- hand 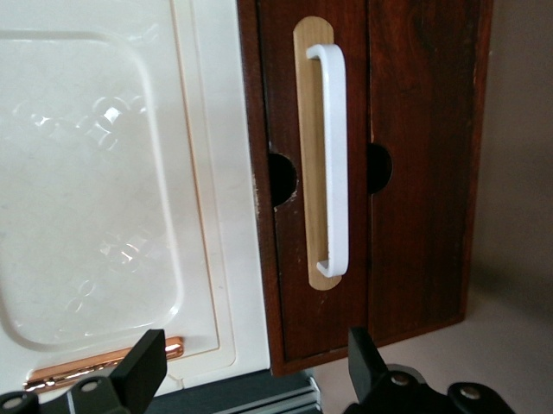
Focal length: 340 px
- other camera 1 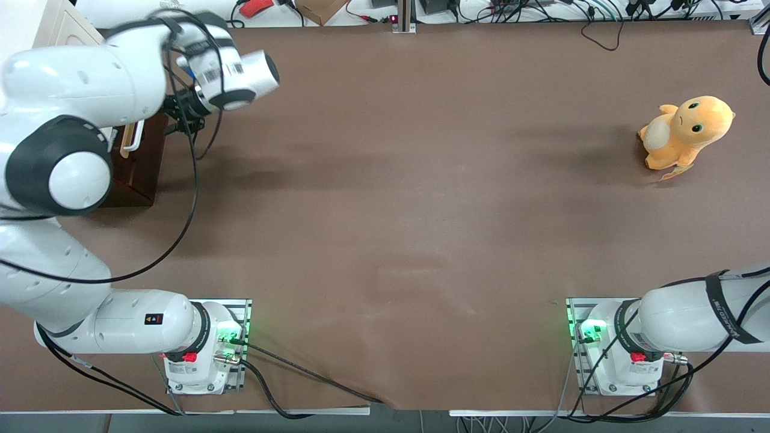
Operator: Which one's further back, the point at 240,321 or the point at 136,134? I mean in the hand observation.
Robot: The point at 240,321.
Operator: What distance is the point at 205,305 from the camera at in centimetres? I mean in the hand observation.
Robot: 26.5 centimetres.
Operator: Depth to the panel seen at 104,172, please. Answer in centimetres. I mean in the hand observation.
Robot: 21.9 centimetres.
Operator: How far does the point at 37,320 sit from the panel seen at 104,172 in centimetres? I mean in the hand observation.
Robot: 11.5 centimetres.
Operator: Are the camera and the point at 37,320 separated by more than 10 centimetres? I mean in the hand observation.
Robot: Yes.
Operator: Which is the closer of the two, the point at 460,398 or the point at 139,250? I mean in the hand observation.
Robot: The point at 460,398.
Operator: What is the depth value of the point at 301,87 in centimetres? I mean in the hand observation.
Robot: 23.7 centimetres.
